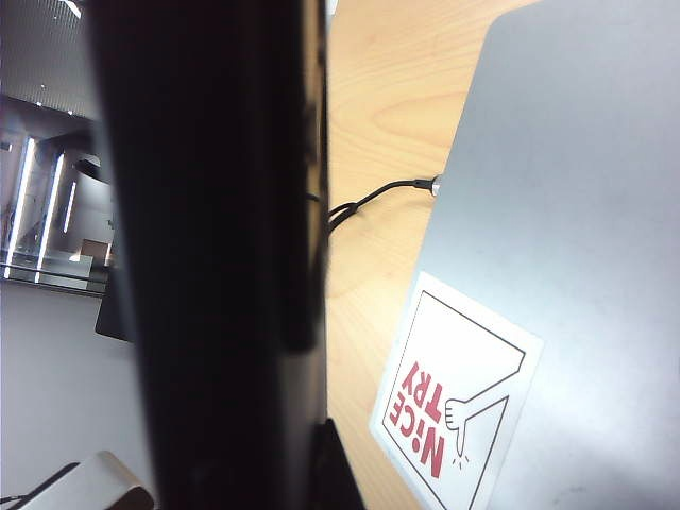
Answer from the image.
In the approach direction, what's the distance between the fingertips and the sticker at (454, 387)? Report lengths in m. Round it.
0.09 m
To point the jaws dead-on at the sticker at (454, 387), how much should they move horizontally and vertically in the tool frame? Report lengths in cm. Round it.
Right by 5 cm and down by 8 cm
